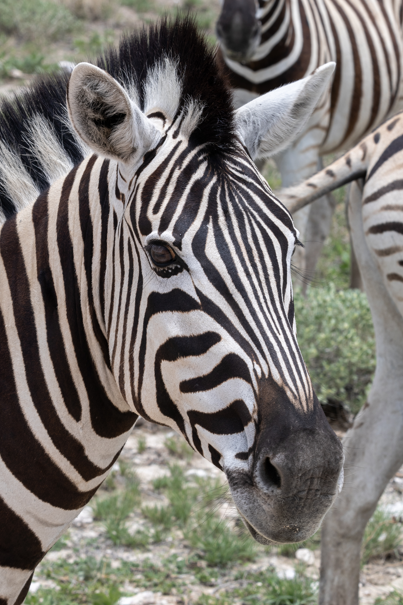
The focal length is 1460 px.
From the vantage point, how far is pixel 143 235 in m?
3.47

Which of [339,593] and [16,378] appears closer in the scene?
[16,378]

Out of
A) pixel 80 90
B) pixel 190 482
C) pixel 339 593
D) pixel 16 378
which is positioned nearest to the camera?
pixel 80 90

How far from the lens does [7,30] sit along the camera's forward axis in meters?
21.1

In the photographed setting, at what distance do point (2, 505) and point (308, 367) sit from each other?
20.5ft

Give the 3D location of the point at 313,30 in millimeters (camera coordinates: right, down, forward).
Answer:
(940, -2269, 12182)

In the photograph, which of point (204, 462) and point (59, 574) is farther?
point (204, 462)

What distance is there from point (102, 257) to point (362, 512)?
9.27 feet

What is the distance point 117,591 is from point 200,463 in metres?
2.42

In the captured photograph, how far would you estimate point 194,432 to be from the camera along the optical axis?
3.51m

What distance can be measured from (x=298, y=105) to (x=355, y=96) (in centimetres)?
906

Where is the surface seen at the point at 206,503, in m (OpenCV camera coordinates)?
(0.02, 0.75, 5.43)

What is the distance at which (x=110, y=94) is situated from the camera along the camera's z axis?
333 cm

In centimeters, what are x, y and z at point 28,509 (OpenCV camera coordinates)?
(-46, 56, 391)

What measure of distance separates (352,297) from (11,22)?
37.9 ft

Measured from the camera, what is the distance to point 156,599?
709cm

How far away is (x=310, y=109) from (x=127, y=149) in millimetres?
871

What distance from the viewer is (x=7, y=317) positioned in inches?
154

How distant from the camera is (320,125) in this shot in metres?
11.7

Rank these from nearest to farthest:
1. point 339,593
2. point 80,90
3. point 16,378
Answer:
point 80,90 → point 16,378 → point 339,593

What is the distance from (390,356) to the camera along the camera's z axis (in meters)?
6.42

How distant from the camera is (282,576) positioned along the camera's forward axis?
7.41m

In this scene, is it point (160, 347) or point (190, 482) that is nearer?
point (160, 347)
